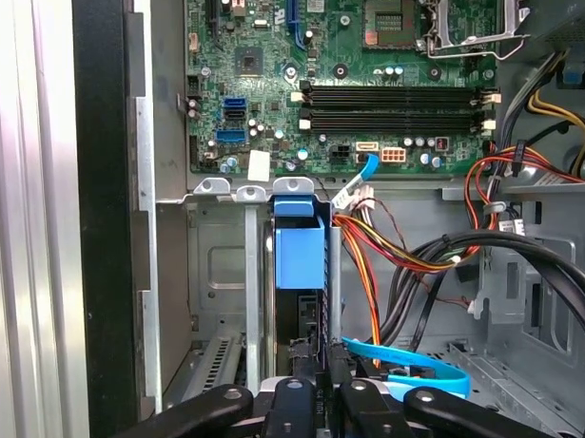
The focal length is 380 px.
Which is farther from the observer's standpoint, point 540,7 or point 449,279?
point 449,279

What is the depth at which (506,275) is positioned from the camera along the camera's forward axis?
0.875 feet

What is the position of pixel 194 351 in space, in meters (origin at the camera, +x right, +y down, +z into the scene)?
(-0.078, 0.105, 0.296)

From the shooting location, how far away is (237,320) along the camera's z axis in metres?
0.32

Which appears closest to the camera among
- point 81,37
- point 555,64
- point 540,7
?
point 81,37

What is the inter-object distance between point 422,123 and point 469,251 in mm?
104

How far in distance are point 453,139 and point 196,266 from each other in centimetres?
23.4

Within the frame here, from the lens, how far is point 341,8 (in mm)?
294

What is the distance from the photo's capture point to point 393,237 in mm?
315

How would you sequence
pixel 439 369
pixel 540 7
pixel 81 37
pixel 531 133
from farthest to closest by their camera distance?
pixel 531 133
pixel 540 7
pixel 439 369
pixel 81 37

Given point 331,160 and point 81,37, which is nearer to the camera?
point 81,37

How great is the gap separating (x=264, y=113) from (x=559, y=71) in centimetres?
24.6

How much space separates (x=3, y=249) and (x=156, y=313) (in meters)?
0.25

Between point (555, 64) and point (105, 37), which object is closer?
point (105, 37)

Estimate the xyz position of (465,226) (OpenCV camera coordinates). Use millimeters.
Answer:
(146, 6, 317)

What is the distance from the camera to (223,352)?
27.7 cm

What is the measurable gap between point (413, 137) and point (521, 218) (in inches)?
3.90

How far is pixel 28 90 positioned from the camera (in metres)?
0.30

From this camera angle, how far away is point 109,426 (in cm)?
14.5

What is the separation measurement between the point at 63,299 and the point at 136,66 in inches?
9.91

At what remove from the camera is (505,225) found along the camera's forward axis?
0.900 ft

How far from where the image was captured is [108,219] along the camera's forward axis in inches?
5.57

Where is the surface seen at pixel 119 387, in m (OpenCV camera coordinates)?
(-0.068, 0.066, 0.145)
